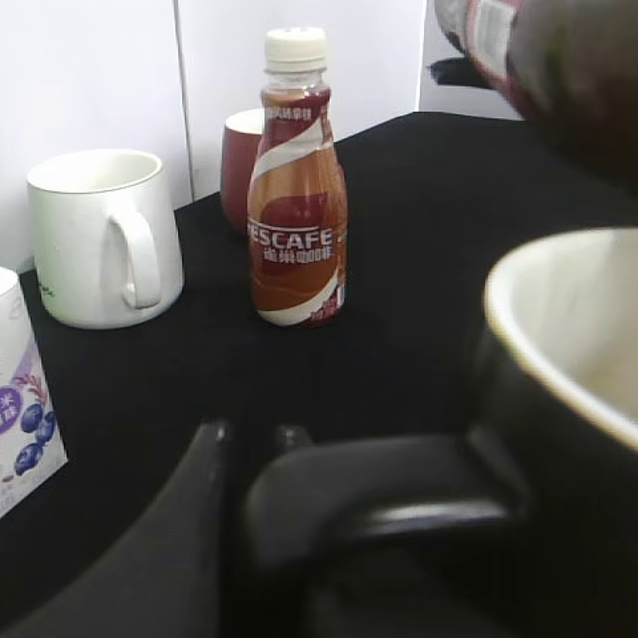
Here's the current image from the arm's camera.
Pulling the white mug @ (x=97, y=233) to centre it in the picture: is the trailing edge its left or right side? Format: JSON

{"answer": "left"}

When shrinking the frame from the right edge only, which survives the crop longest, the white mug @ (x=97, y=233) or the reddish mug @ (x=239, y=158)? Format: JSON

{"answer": "the white mug"}

